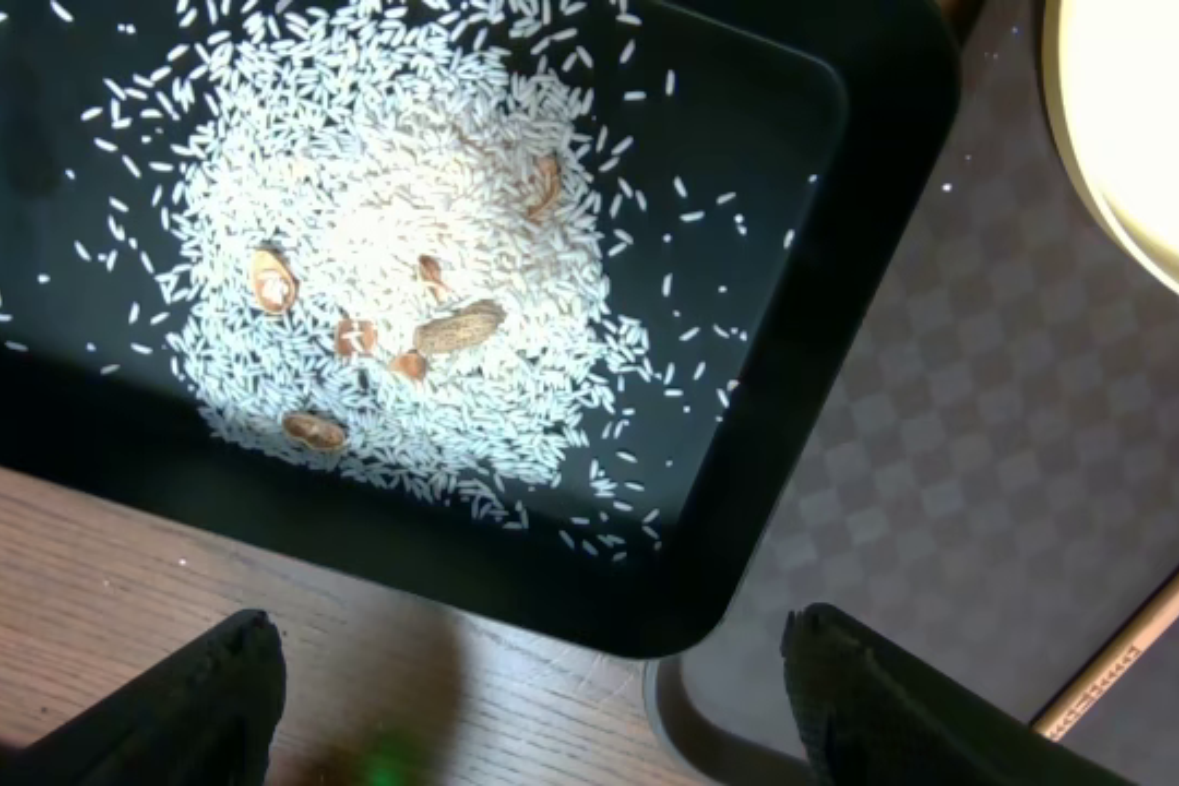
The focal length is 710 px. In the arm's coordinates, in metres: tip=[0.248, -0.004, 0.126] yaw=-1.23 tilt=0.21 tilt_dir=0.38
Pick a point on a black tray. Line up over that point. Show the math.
Black tray: pixel (819, 77)
Where the gripper would land: (528, 398)
Error right in the picture ≈ 0.081 m
Error up in the picture ≈ 0.094 m
Picture right, in the arm's axes = (cos(yaw), sin(yaw)) = (cos(-1.23), sin(-1.23)) = (0.334, -0.942)
Picture up, in the arm's axes = (-sin(yaw), cos(yaw)) = (0.942, 0.334)
Move = error right * picture right + error up * picture up = 0.081 * (0.334, -0.942) + 0.094 * (0.942, 0.334) = (0.116, -0.045) m
Goal = tip + move = (0.248, -0.004) + (0.116, -0.045) = (0.364, -0.049) m
Distance to move = sqrt(0.116^2 + (-0.045)^2) = 0.124 m
Lined up to begin with (within 0.02 m)? 0.124 >= 0.02, so no
